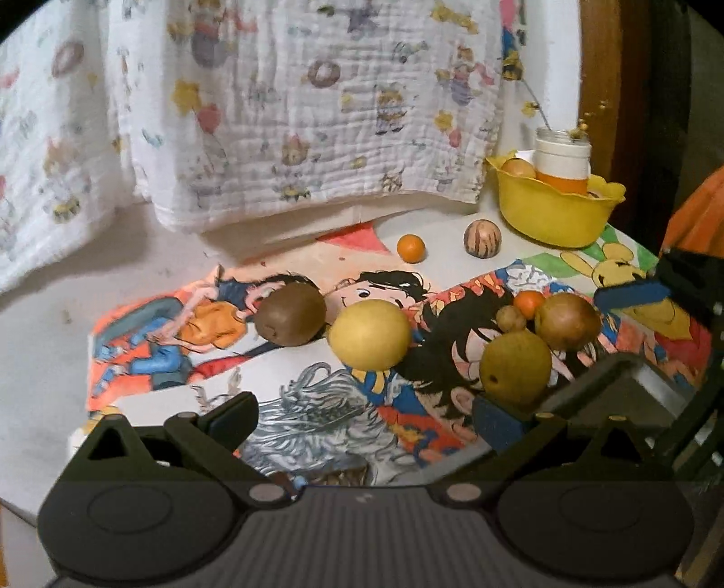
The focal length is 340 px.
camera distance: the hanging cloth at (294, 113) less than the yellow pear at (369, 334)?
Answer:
No
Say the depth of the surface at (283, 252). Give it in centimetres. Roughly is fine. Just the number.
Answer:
40
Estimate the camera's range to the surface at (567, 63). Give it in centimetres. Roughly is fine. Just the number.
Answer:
38
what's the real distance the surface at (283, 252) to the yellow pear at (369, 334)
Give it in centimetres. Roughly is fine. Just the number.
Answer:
21
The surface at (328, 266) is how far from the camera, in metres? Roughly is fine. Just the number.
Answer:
0.39
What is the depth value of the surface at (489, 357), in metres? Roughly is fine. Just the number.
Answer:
0.22
